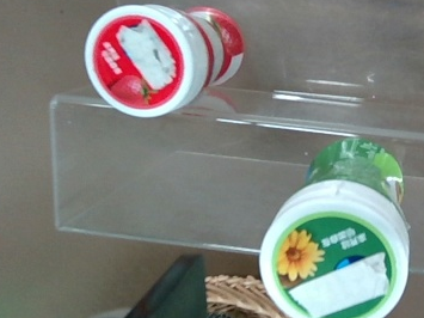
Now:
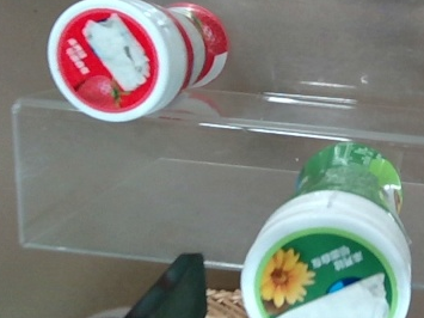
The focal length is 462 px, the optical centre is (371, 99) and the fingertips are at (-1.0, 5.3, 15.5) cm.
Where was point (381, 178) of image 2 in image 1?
[384, 170]
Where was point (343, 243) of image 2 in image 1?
[350, 225]
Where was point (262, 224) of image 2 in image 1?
[276, 210]
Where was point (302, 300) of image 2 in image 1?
[313, 275]
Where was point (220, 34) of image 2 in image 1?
[236, 36]
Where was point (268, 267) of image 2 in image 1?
[283, 245]
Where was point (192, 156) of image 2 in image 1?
[212, 148]
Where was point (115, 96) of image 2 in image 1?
[144, 94]
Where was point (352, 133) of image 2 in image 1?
[358, 129]
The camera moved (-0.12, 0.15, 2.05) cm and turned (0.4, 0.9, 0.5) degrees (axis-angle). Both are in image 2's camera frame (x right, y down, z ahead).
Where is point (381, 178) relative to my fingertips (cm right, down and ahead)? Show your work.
Same point in image 1: (384, 170)
Lens distortion: small
Corrected for the turn = (384, 170) rotated by (-0.4, -0.9, -0.5) degrees = (377, 173)
Shift in y = 173 - 178 = -5 px, too small to triangulate
Depth by eye ≈ 20.2 cm
Right of the camera = (x - centre x) · depth / focal length = (381 - 371) · 20.2 / 462 = 0.4 cm
Down from the camera = (y - centre y) · depth / focal length = (178 - 99) · 20.2 / 462 = 3.5 cm
From the fingertips = (right, down, depth) - fingertips = (0.4, 3.5, 20.2) - (-1.0, 5.3, 15.5) = (1.4, -1.8, 4.7) cm
Between the fingers? no
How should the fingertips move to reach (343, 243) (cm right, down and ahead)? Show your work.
Same point in image 1: (350, 225)
Lens distortion: small
Corrected for the turn = (350, 225) rotated by (-0.4, -0.9, -0.5) degrees = (344, 229)
Shift in y = 229 - 243 = -14 px
Pixels from centre = 229 - 99 = 130 px
Depth = (focal length · move down - pixels from centre · move ahead) / shift = (462 · 0.15 - 130 · 2.05) / (-14) = (69.3 - 266.5) / (-14) = -197.2 / (-14) = 14.1 cm
Right of the camera = (x - centre x) · depth / focal length = (343 - 371) · 14.1 / 462 = -0.9 cm
Down from the camera = (y - centre y) · depth / focal length = (243 - 99) · 14.1 / 462 = 4.4 cm
From the fingertips = (right, down, depth) - fingertips = (-0.9, 4.4, 14.1) - (-1.0, 5.3, 15.5) = (0.1, -0.9, -1.4) cm
Between the fingers? maybe
